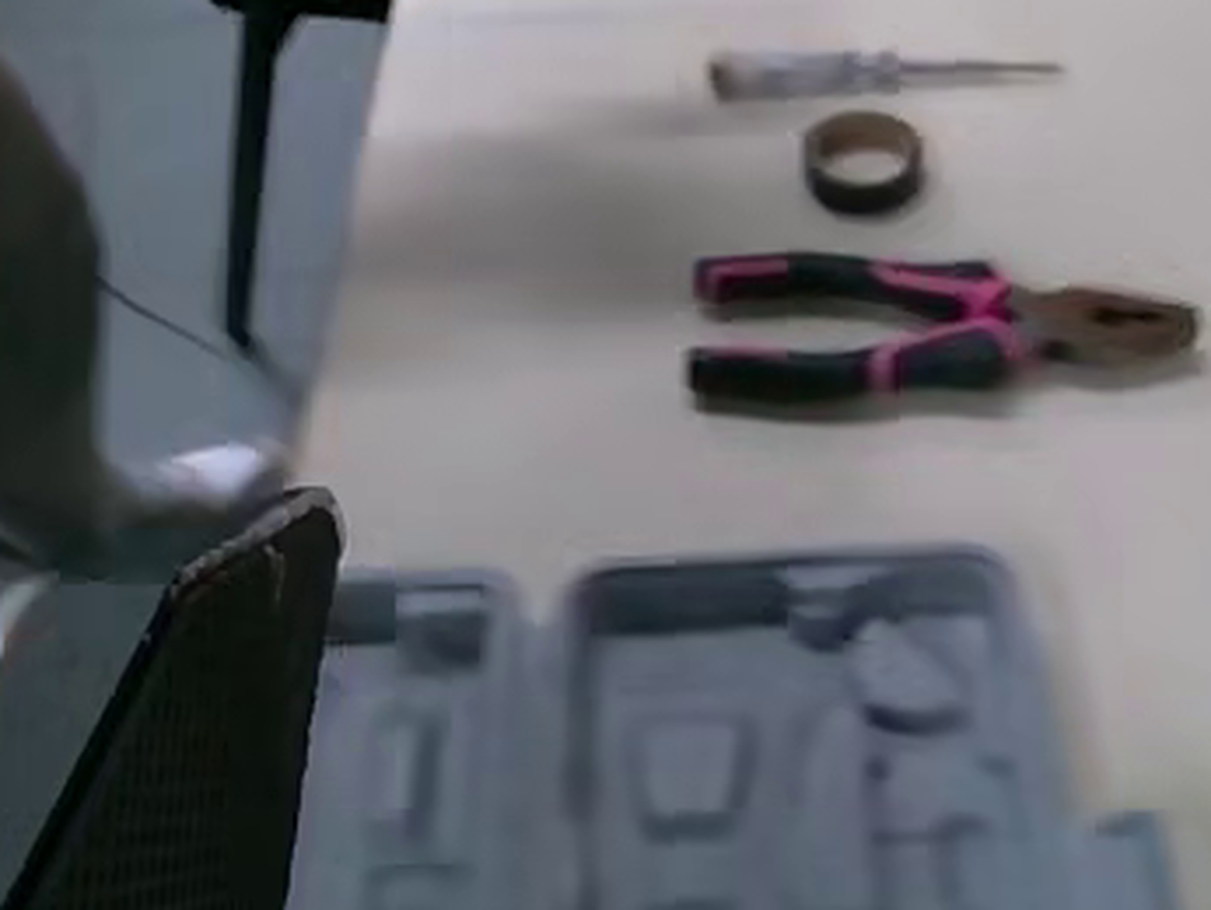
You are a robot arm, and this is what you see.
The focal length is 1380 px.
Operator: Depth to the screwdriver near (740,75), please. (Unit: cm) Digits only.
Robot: 50.2
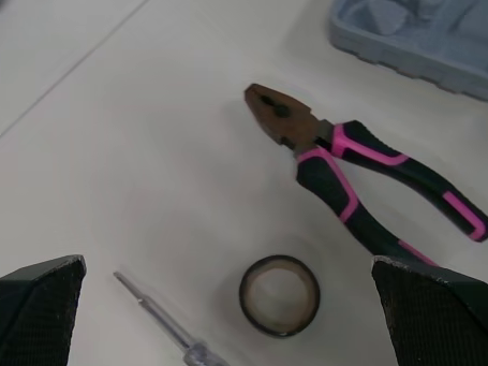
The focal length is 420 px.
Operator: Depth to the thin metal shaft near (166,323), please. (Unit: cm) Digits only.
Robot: 22.3
